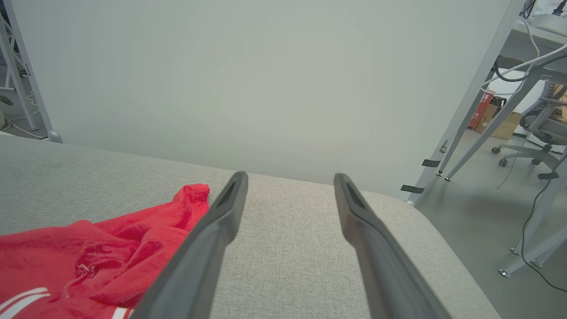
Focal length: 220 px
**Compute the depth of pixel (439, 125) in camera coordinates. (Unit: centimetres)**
53.8 centimetres

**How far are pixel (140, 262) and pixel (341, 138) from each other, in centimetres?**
50.3 centimetres

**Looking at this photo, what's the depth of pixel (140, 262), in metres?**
0.203 metres

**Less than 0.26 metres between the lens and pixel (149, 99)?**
no

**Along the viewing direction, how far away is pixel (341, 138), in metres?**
0.582 metres

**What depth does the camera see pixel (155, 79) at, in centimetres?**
56.0 centimetres

